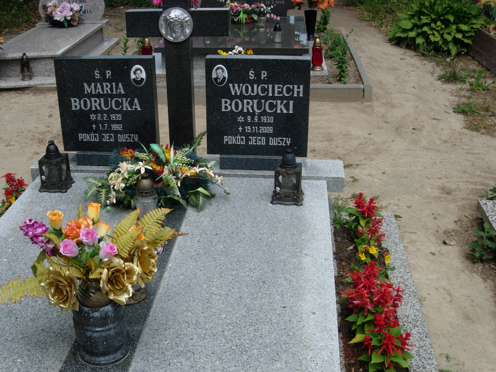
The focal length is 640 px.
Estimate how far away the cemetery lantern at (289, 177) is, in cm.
297.0
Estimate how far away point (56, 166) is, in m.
3.089
